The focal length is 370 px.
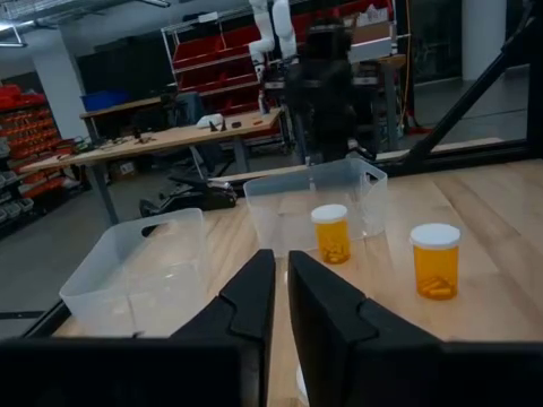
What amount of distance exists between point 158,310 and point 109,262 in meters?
0.15

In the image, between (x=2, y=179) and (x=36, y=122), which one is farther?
(x=36, y=122)

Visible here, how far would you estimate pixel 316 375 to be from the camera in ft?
0.26

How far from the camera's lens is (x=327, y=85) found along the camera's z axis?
0.52 meters

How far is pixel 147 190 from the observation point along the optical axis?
3.77 m

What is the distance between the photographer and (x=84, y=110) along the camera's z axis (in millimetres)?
4506

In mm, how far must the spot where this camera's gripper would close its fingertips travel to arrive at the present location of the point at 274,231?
416

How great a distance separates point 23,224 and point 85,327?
4149 millimetres

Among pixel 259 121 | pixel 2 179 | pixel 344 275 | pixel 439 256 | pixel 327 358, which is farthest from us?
pixel 2 179

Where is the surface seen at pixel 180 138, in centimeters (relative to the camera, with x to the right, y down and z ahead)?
(-60.2, -42.8, 238.8)

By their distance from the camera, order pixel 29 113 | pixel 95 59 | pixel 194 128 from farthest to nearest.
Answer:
pixel 95 59
pixel 29 113
pixel 194 128

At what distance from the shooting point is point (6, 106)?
3637 millimetres

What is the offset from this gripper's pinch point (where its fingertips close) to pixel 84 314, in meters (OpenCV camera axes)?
(-0.200, 0.096, 0.260)

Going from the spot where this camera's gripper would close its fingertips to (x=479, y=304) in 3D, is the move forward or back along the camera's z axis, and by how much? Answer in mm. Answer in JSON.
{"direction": "forward", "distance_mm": 262}

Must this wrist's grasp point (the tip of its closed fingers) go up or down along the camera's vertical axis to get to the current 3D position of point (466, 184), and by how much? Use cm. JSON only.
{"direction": "up", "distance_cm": 5.2}

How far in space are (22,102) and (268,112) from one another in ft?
9.79

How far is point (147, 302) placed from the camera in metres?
0.38

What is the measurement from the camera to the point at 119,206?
3.44 m

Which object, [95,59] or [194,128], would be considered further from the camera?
[95,59]

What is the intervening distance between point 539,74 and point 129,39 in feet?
15.88

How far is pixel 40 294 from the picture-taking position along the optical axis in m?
2.38

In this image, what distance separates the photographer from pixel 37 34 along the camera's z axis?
4845mm

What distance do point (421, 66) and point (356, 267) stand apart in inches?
210.07

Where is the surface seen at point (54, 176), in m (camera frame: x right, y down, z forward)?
(-2.538, -0.311, 4.146)

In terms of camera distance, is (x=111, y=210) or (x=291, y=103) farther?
(x=111, y=210)

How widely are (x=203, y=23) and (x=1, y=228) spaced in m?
2.94

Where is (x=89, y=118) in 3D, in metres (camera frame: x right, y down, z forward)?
(-2.254, -1.059, 4.423)
